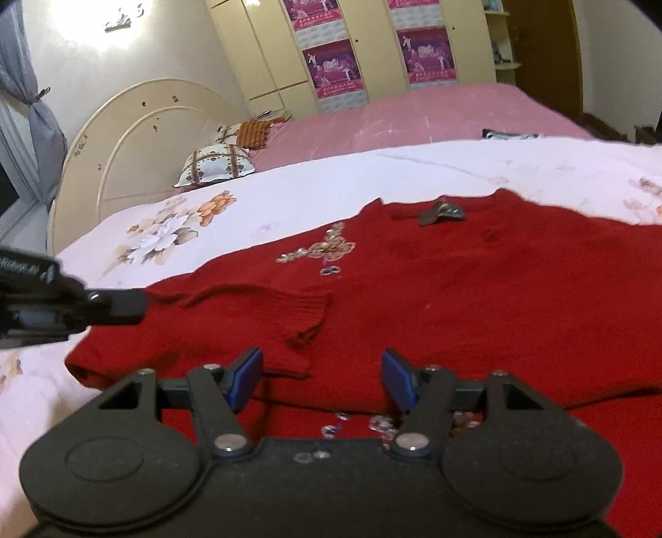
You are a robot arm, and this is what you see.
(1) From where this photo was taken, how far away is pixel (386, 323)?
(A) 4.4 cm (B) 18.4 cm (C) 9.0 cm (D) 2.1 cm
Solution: (B)
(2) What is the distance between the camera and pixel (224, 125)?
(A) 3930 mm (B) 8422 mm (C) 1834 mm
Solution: (C)
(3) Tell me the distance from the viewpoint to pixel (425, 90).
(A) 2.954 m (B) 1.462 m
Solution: (B)
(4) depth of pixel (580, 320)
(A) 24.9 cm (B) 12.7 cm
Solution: (B)
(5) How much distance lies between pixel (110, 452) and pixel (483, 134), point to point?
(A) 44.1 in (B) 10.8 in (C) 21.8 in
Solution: (A)
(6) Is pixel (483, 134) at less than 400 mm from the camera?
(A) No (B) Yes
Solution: (A)
